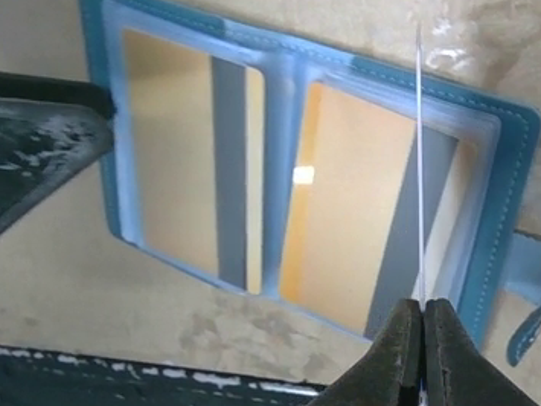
**Question:** Camera-wise, point x=116, y=286 or point x=374, y=244, which is closer?
**Answer:** Point x=116, y=286 and point x=374, y=244 differ in depth, and the closer of them is point x=374, y=244.

**Question:** Let me know the depth of point x=281, y=173. Measure in inches.
**Answer:** Point x=281, y=173 has a depth from the camera of 8.8 inches.

**Question:** What's the camera's distance to point x=404, y=280, in inches?
**Answer:** The distance from the camera to point x=404, y=280 is 8.7 inches.

**Question:** From the camera, how far is point x=352, y=386, in inches?
**Answer:** The camera is separated from point x=352, y=386 by 3.6 inches.

**Question:** Distance of point x=284, y=112 from the lens, in inches?
**Answer:** The distance from the camera to point x=284, y=112 is 8.5 inches.

**Question:** What's the range from the camera to point x=360, y=219, in inches?
**Answer:** The estimated depth of point x=360, y=219 from the camera is 8.5 inches.

**Question:** If you measured straight from point x=116, y=286 to point x=404, y=280 with a ruler, what would you get, in inches?
**Answer:** The real-world distance between point x=116, y=286 and point x=404, y=280 is approximately 5.8 inches.

